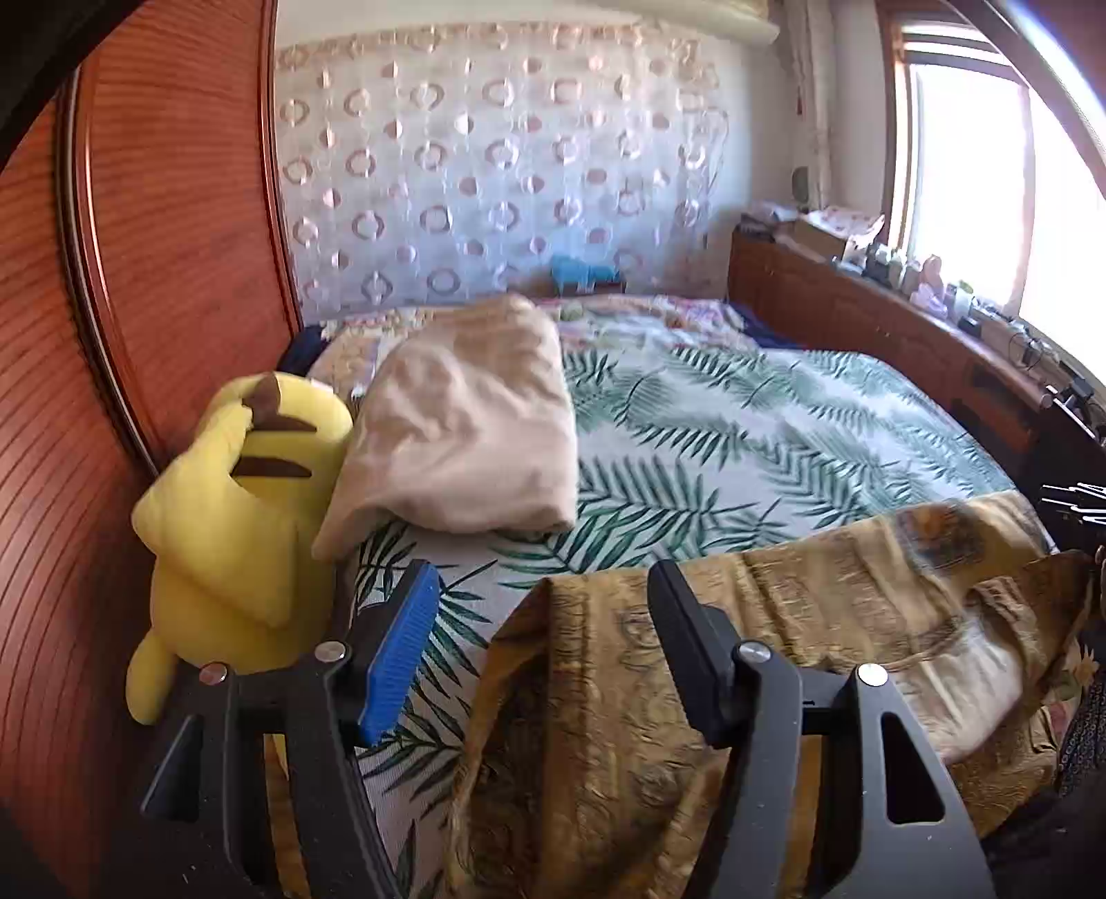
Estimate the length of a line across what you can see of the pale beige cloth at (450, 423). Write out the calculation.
Real size ~ 16.2 cm
Edges: (352, 436), (572, 408)
Size in the image = sqrt((572 - 352)**2 + (436 - 408)**2) = 222 px
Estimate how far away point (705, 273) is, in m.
1.983
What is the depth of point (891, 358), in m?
1.138
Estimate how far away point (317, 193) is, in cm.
140.5
